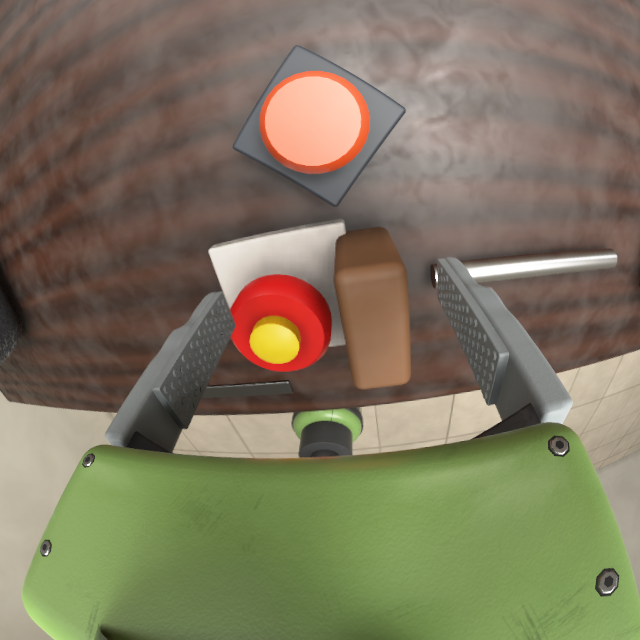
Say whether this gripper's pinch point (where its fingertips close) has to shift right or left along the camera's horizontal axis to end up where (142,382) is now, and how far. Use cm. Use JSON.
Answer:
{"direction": "left", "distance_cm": 6.7}

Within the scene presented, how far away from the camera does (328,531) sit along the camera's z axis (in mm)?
35

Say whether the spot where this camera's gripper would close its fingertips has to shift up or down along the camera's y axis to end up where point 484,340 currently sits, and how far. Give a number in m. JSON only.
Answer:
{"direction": "down", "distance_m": 0.019}

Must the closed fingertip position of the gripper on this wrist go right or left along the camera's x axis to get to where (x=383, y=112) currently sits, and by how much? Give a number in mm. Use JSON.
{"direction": "right", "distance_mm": 38}

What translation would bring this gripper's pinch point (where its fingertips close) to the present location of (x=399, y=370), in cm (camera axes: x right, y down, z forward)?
(5.2, 4.8, 6.4)

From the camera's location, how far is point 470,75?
0.538ft

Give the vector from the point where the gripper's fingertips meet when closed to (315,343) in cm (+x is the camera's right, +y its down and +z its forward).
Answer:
(-0.8, 3.0, 7.8)

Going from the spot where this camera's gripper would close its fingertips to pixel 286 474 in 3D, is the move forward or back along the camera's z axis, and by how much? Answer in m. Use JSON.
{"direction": "back", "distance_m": 0.101}

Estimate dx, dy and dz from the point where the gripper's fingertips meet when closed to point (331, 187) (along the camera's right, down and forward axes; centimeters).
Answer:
(0.4, -8.1, 5.5)

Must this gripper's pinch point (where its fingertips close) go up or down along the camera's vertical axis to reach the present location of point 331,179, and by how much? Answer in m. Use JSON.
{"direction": "up", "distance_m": 0.086}

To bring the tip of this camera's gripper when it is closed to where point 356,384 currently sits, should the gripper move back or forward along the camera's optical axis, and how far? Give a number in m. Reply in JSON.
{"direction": "forward", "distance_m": 0.076}

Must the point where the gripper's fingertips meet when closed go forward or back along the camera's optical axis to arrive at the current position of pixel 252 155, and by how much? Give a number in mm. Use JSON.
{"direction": "forward", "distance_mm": 44}

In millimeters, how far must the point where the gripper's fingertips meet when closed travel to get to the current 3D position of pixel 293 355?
84

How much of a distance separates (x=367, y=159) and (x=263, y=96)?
0.085 m

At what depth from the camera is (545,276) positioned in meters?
0.251

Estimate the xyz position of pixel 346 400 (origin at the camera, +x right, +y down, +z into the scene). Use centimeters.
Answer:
(3.2, 9.7, 35.9)

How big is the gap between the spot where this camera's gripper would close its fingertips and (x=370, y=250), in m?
0.065

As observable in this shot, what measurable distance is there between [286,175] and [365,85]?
85 millimetres

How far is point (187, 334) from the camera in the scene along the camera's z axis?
11.8 cm

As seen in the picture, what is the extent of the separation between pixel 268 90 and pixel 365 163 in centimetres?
8.6
